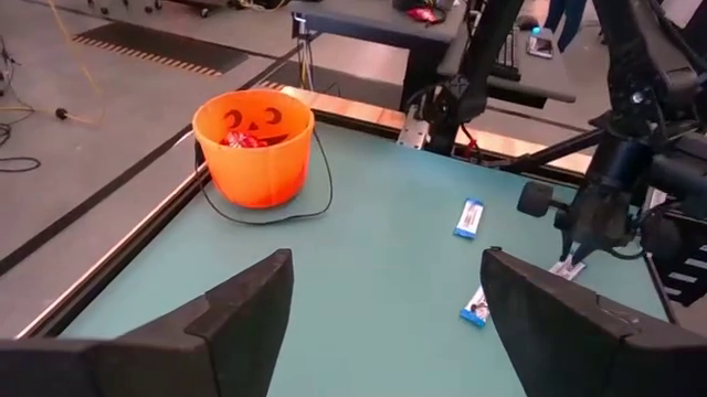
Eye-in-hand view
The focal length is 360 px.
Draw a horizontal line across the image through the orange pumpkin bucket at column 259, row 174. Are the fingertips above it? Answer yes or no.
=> no
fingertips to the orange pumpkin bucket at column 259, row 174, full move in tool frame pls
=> left 6.0 inches, down 3.3 inches and forward 15.8 inches
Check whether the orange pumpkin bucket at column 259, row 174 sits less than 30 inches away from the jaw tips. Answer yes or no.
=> yes
